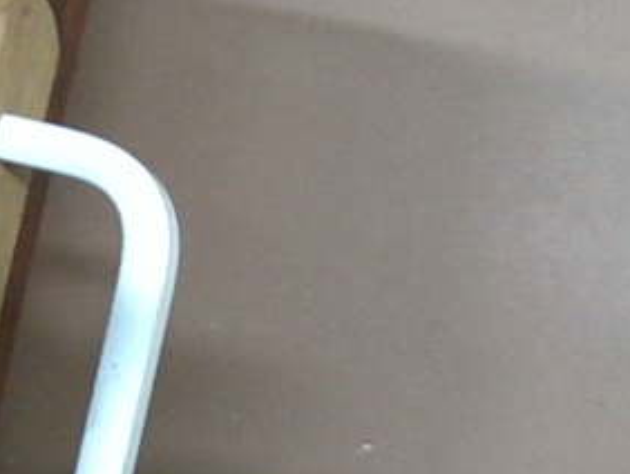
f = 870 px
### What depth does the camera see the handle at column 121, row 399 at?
roughly 0.136 metres

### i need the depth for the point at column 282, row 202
roughly 0.285 metres

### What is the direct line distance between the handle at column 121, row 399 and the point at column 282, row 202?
roughly 0.154 metres

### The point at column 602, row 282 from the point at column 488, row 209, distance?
roughly 0.044 metres

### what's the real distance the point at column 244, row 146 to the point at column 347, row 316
roughly 0.065 metres

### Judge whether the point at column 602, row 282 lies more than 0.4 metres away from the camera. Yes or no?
no

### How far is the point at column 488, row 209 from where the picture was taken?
roughly 0.279 metres

